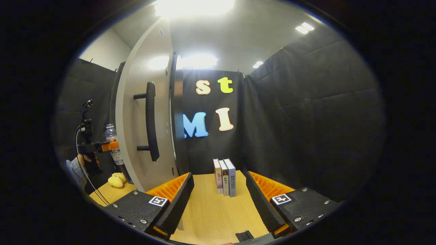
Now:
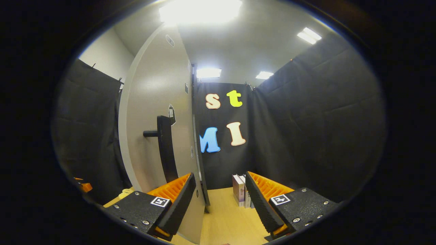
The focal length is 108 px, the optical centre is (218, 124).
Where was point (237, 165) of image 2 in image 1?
[224, 150]
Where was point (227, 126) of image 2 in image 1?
[216, 111]
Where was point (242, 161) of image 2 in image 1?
[229, 147]
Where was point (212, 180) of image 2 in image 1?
[196, 165]
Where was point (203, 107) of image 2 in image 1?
[193, 93]
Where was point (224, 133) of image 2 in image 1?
[213, 118]
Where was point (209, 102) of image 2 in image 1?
[199, 88]
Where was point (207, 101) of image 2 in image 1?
[198, 87]
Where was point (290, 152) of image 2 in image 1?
[277, 140]
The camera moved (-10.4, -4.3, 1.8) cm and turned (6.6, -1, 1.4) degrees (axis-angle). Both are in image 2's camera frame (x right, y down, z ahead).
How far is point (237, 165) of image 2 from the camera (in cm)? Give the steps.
Match in image 1: (224, 150)
Lens distortion: too large to triangulate
Depth: about 102.3 cm
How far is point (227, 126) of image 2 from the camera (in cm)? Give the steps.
Match in image 1: (216, 111)
Lens distortion: small
With the camera's turn undone = (216, 111) rotated by (-6.6, 1, -1.4) degrees = (218, 124)
Disparity in x = 218 - 227 = -9 px, too small to triangulate
Depth: about 115.4 cm
